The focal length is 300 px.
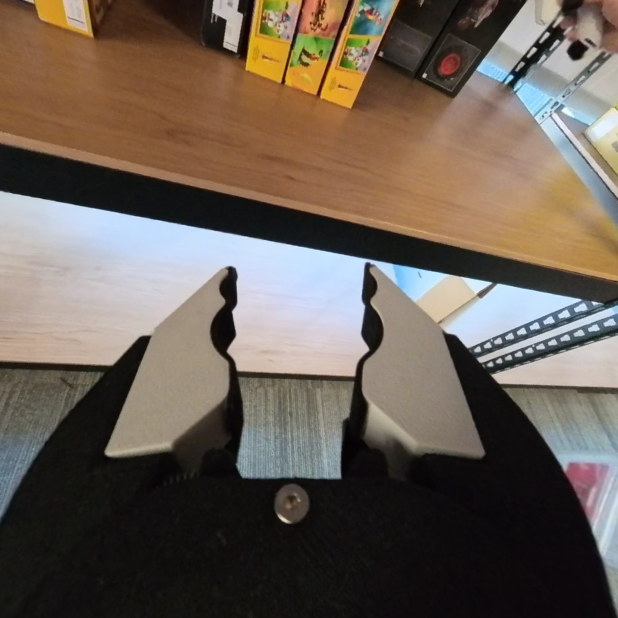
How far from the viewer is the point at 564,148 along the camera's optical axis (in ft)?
2.504

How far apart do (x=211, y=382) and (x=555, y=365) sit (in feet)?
5.142

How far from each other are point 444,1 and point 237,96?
1.294 ft

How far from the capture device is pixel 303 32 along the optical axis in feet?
1.053

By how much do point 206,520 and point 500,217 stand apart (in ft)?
1.577

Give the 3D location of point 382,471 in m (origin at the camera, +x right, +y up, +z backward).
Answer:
(0.014, -0.031, -0.060)

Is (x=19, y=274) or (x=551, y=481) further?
(x=19, y=274)

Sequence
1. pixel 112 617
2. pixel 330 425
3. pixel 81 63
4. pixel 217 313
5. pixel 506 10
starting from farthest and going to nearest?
1. pixel 330 425
2. pixel 506 10
3. pixel 81 63
4. pixel 217 313
5. pixel 112 617

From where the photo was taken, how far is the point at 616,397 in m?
1.433

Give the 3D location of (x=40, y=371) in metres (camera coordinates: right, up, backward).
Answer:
(-0.621, -0.143, -0.684)

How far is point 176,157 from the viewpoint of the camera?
0.816ft

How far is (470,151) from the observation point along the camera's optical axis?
476mm

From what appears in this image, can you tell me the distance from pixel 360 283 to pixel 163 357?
99.4 cm

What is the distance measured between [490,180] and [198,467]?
0.538 metres

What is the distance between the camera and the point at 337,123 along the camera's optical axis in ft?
1.213

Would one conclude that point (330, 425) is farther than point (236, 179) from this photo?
Yes

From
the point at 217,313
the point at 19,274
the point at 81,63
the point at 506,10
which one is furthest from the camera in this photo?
the point at 19,274

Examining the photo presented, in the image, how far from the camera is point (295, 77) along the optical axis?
0.360m

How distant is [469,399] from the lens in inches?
2.90

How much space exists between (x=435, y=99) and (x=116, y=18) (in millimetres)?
497

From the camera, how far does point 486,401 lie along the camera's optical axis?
7.3cm

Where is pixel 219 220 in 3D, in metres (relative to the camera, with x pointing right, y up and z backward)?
(-0.089, 0.088, -0.290)
